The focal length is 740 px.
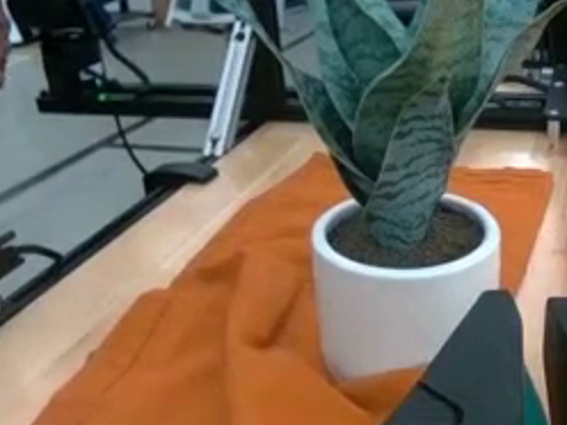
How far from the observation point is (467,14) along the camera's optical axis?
0.274 m

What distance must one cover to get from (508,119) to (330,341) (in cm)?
44.1

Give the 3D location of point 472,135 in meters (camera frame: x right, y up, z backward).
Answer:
(0.185, 0.076, -0.716)

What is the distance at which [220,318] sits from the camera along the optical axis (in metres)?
0.438

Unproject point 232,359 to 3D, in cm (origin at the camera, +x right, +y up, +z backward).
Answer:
(-2.3, -7.2, -37.9)

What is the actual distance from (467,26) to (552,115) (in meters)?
0.450

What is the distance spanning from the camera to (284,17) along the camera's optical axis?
809mm

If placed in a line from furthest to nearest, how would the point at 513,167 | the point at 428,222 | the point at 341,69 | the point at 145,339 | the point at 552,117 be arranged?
the point at 552,117 > the point at 513,167 > the point at 145,339 > the point at 428,222 > the point at 341,69

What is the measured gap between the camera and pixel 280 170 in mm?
676

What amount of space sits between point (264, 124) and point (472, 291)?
1.600 ft

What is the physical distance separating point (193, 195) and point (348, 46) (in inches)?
13.49

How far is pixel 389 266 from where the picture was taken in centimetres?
34.8

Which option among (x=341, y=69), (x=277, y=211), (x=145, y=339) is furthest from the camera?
(x=277, y=211)

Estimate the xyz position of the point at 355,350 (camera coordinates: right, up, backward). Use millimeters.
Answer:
(35, -66, -359)

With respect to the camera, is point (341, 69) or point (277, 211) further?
point (277, 211)

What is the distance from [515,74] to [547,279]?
17.69 inches

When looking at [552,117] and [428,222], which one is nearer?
[428,222]

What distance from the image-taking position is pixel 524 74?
82.6 cm

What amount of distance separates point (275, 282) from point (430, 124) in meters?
0.180

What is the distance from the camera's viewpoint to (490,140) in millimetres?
696

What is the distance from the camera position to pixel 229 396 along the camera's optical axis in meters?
0.360

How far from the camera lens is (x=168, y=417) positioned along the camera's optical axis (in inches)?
14.63
